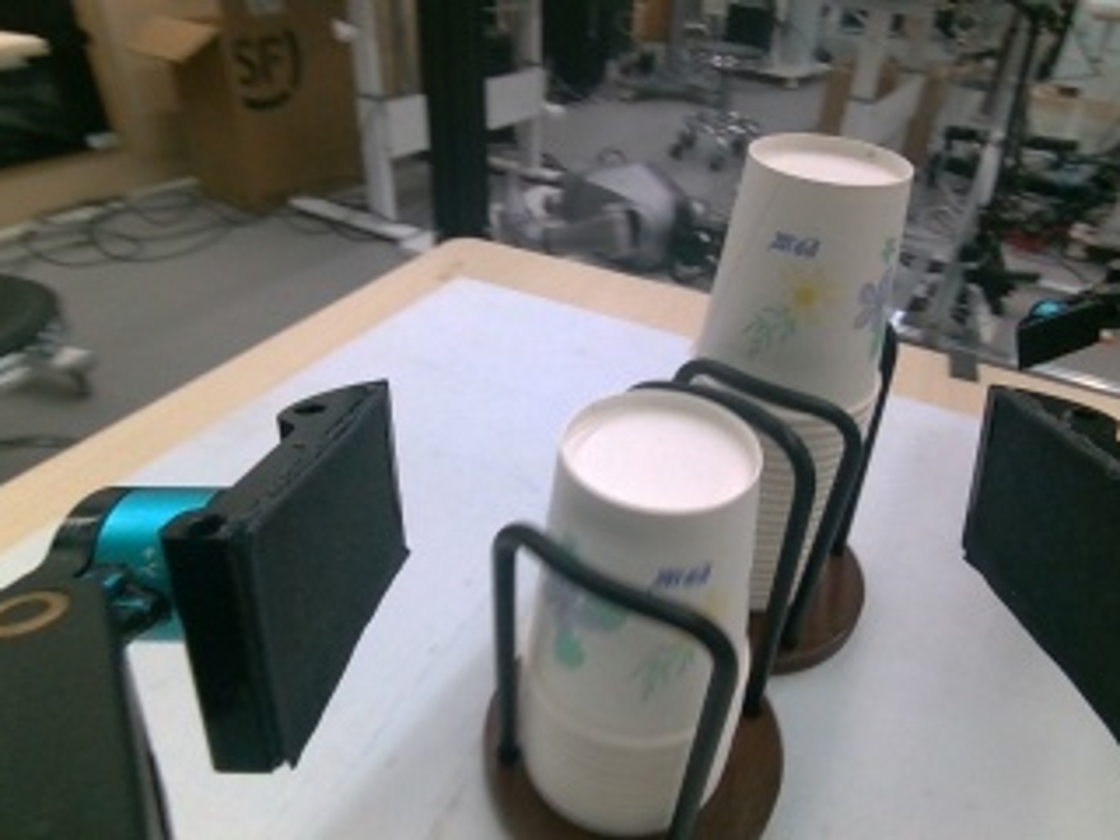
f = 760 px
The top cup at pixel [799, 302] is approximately 5.5 cm in width.
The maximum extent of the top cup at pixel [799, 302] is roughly 8.8 cm.
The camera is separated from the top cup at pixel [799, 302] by 24.4 cm.
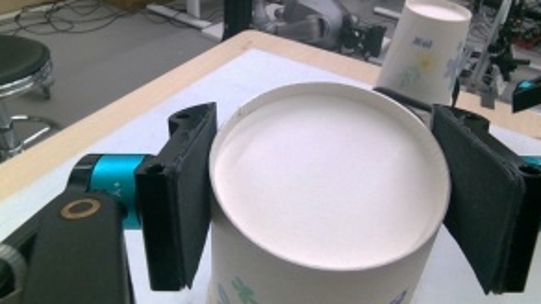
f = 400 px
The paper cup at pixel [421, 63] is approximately 5.9 cm in width.
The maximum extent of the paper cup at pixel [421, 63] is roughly 8.6 cm.
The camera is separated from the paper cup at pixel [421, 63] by 32.3 cm.
